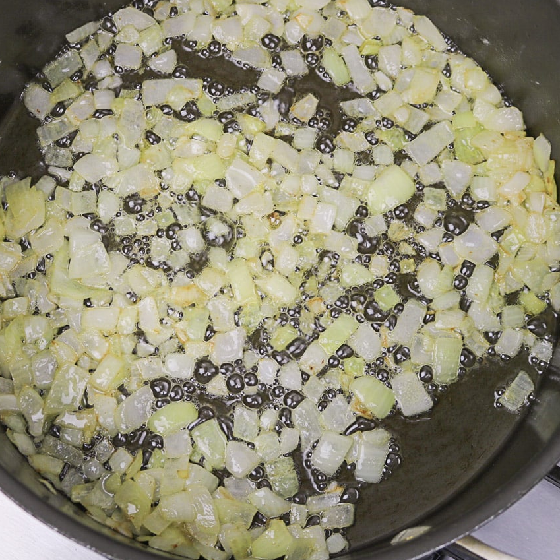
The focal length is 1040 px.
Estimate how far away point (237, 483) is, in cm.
39.4
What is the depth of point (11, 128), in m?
0.42
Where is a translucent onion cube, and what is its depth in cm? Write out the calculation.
Location: (172, 417)
Edge pixels: (148, 427), (195, 408)
Apparent size = sqrt((195 - 148)^2 + (427 - 408)^2) = 51 px
Real size ≈ 1.9 cm
Distance = focal length * real size / apparent size = 1040 * 1.9 / 51 = 38.7 cm
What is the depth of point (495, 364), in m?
0.41
